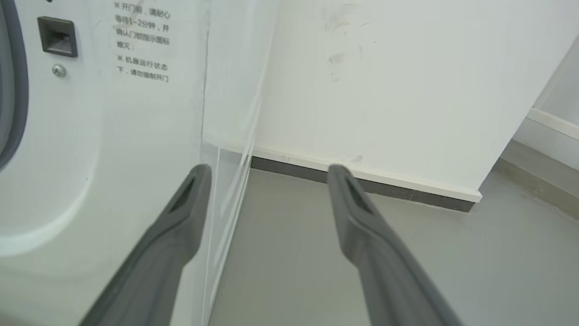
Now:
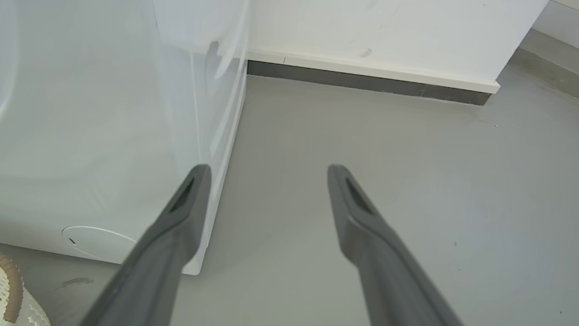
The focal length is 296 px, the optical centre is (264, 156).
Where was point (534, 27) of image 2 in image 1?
[514, 139]
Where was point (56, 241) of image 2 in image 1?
out of view
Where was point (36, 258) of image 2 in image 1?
out of view
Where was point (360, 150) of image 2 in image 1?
hidden
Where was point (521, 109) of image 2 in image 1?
[505, 218]
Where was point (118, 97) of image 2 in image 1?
hidden
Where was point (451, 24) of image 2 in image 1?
[434, 141]
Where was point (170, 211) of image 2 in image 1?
on the gripper
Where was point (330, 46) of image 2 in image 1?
[327, 150]
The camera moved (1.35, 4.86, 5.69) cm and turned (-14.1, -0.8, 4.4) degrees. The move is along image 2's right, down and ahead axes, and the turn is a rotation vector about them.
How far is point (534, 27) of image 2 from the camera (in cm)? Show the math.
In image 1: (514, 139)
Lens distortion: too large to triangulate
Depth by eye ≈ 111.9 cm
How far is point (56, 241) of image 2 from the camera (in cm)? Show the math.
In image 1: out of view, so can't triangulate
Depth by eye ≈ 39.2 cm
